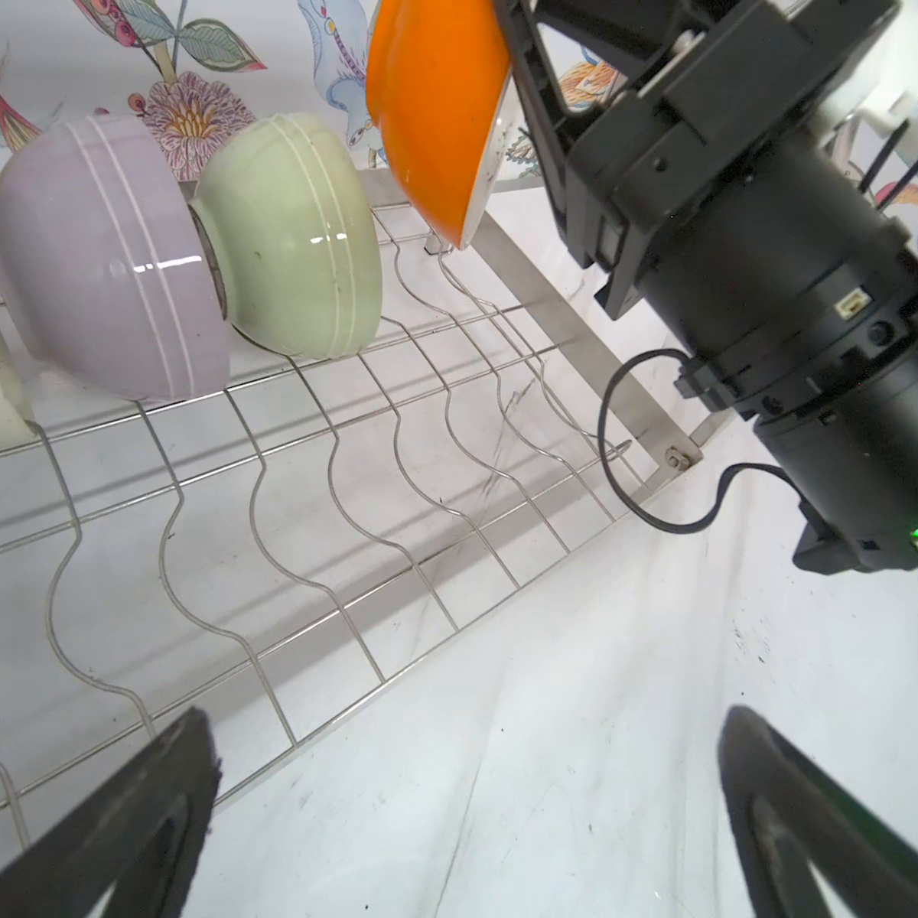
Which side of the gripper jaws is the lilac bowl at x=91, y=240 on in the image, right or left? Answer: left
If we moved the dish rack at x=239, y=549 instead of the camera, which way sideways would it need to go to be horizontally centred in the photo? Answer: right
Does moving the gripper forward 0.09 m result in the fingertips stopping short of the pale green bowl at x=280, y=202? Answer: Yes.
Straight-line check: does the orange bowl at x=438, y=90 lie within 0.43 m of the fingertips? Answer: Yes.
Answer left or right: which side of the hand is the pale green bowl at x=280, y=202 on in the photo? Answer: left
The lilac bowl at x=91, y=240 won't move. To reach it, does the orange bowl at x=438, y=90 go up or down in the image? Answer: down
quick one: in the image, would the orange bowl at x=438, y=90 go down or up to get to the dish rack at x=239, y=549? Answer: down
